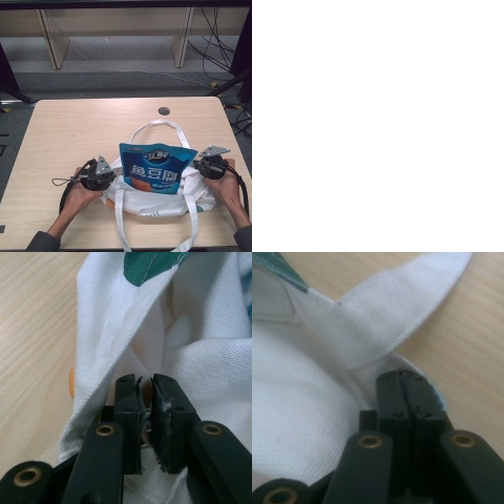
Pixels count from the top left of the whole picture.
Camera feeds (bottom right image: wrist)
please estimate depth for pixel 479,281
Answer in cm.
16.3 cm, roughly.
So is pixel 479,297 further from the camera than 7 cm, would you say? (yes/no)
yes
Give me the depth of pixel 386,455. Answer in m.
0.066 m, roughly.
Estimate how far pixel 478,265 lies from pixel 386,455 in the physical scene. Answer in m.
approx 0.144 m
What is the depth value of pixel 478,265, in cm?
Maybe 16.9 cm.
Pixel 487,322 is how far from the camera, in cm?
Pixel 487,322 sits about 15.2 cm away.
